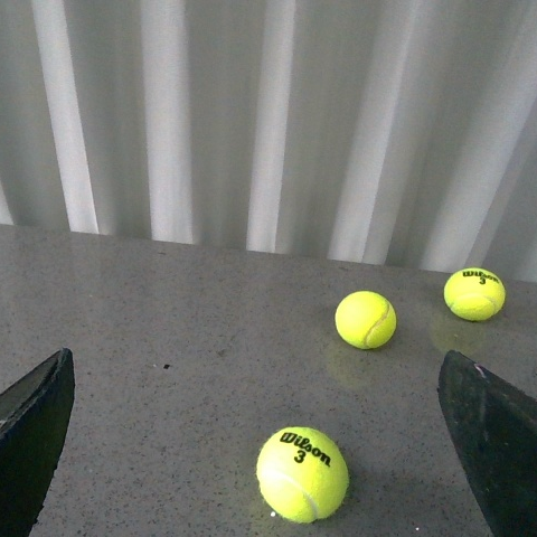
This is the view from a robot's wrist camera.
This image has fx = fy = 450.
The side of the gripper that the ball @ 303,474 is on is the right.
In the camera picture, the jaws need to travel toward the ball @ 303,474 by going down.
The camera depth at the ball @ 303,474 is 12.6 inches.
